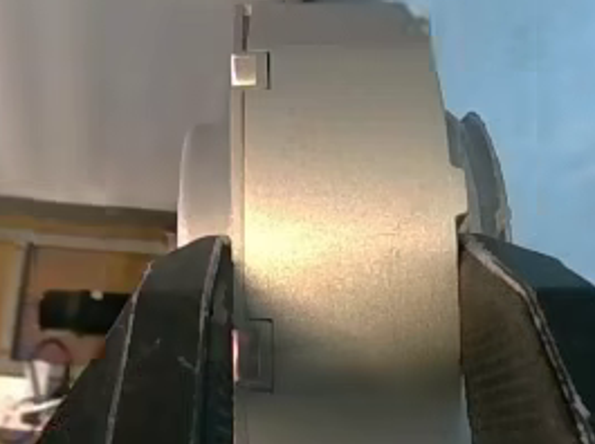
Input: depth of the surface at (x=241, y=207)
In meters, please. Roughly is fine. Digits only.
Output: 0.10
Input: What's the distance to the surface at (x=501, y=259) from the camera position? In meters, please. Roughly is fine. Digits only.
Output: 0.09
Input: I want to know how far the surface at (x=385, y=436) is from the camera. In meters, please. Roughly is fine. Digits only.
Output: 0.10
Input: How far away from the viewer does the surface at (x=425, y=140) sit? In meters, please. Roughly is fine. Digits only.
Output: 0.10
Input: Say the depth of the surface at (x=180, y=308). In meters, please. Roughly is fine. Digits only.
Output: 0.08
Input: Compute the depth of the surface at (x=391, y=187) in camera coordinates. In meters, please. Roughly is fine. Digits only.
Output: 0.10
